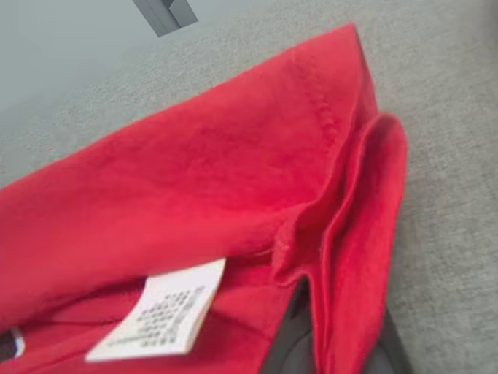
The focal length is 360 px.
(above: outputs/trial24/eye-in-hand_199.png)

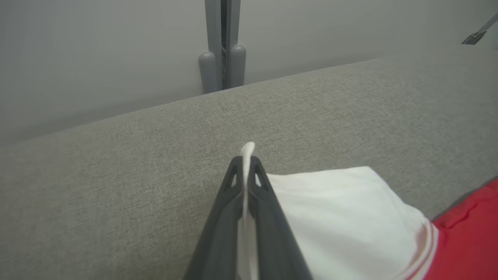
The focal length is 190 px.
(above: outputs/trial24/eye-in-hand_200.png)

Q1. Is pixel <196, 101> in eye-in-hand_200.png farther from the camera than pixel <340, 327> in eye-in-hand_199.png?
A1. yes

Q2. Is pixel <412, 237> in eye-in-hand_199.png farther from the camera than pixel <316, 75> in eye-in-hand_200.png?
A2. no

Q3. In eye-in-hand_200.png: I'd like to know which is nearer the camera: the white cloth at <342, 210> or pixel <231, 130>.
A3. the white cloth at <342, 210>

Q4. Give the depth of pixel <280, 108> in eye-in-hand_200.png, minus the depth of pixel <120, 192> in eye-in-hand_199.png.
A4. 6.1 cm

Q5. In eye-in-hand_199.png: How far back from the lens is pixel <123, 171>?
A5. 13.6 cm

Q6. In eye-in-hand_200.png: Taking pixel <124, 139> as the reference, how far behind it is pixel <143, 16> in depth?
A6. 16.6 cm

